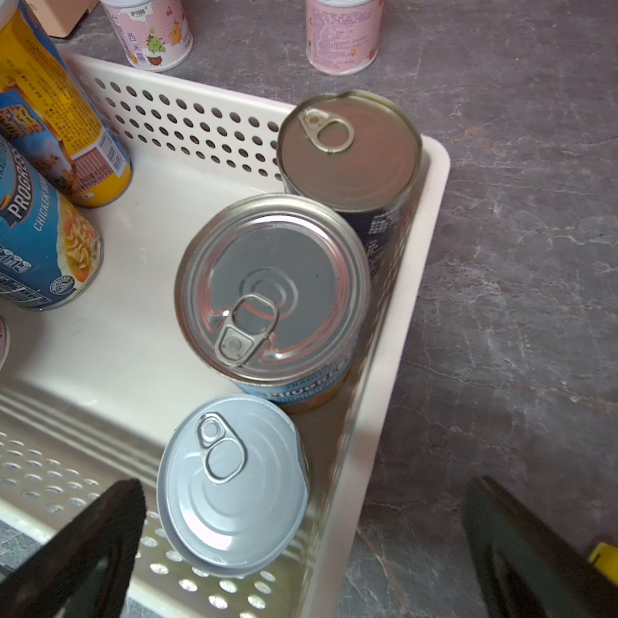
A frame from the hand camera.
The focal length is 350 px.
Counting only the direction the gripper points, the white-topped can at (151, 27) is ahead of the jaw tips by 35.1 cm.
With the gripper as reference, the pink can at (343, 22) sits to the right.
To land the fingertips on the silver-topped can at (350, 140), translate the gripper 2.6 cm right, 7.8 cm up and 13.3 cm forward.
The left/right gap between the gripper fingers and the white-topped can at (151, 27) measures 14.7 cm left.
To aim directly at the pink can at (343, 22), the end effector must shift, in its own camera frame, up.
